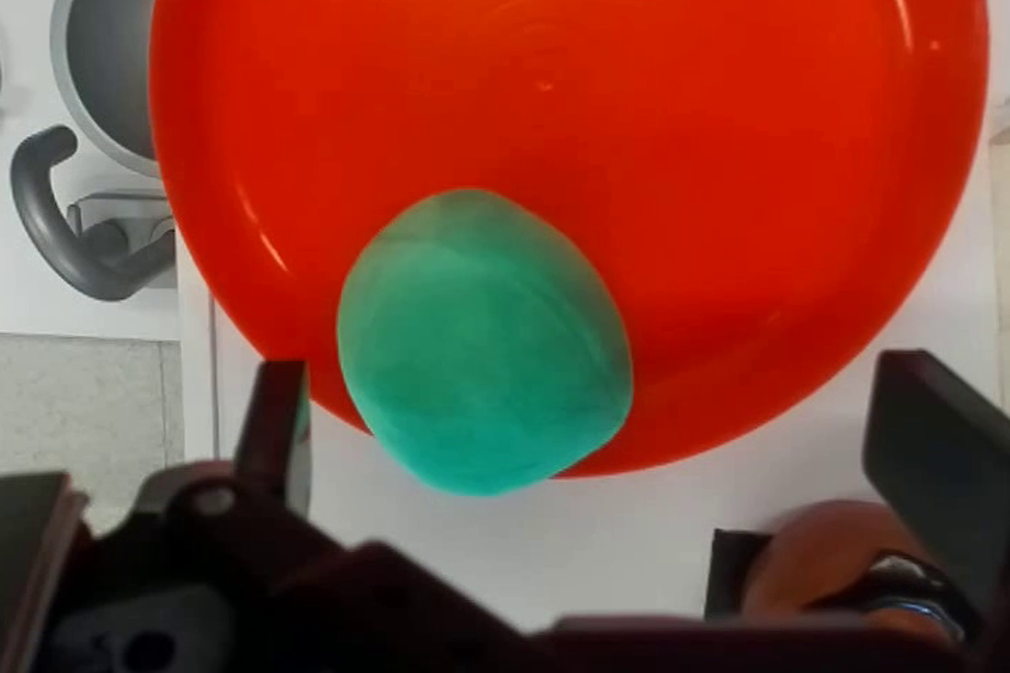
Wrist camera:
To pick up the green plushie, how wide is it across in mm?
56 mm
Give me the direct distance from the green plushie at x=485, y=346 to the orange plate at x=676, y=100. In mm, please.
85 mm
